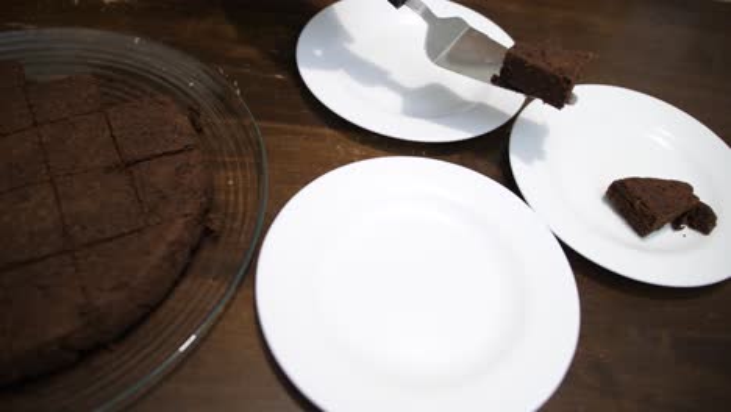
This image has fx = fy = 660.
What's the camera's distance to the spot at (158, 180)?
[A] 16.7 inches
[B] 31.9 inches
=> A
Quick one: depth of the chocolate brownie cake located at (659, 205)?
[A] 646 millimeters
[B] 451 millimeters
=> B
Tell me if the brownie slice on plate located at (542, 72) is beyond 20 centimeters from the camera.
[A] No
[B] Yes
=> B
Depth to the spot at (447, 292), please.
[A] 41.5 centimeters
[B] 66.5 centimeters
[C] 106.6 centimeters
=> A
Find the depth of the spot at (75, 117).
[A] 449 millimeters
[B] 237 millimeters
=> A
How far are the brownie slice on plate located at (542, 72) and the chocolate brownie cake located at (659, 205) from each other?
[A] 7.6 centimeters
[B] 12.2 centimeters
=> B
